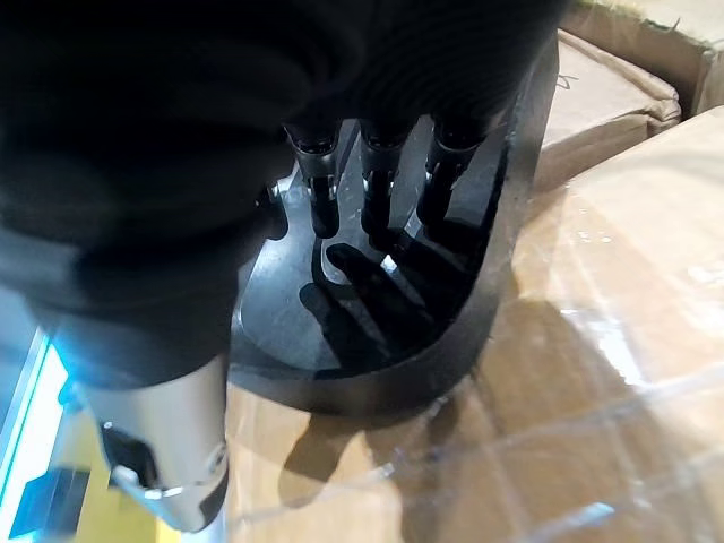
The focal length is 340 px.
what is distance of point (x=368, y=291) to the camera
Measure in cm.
15.7 centimetres or so.
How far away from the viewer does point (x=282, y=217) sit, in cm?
About 12.1 centimetres.
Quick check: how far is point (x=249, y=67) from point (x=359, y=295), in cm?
It's about 11.3 centimetres.
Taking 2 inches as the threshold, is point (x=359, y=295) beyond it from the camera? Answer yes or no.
yes
